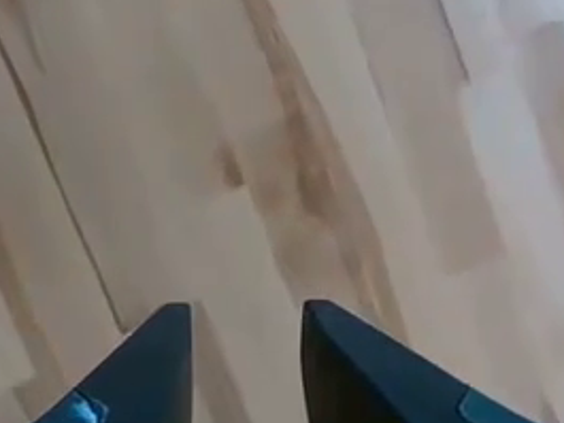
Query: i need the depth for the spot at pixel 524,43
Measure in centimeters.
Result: The spot at pixel 524,43 appears at a camera distance of 42 centimeters.
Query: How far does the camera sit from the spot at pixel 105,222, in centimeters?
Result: In camera coordinates, the spot at pixel 105,222 has a depth of 33 centimeters.
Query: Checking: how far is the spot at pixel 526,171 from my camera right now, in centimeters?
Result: Looking through the camera, the spot at pixel 526,171 is about 42 centimeters away.
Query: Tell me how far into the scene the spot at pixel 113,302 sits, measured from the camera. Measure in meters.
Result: Seen from the camera, the spot at pixel 113,302 lies at a depth of 0.33 meters.
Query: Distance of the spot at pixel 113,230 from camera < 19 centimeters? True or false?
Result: false
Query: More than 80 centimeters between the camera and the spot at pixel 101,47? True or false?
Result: false
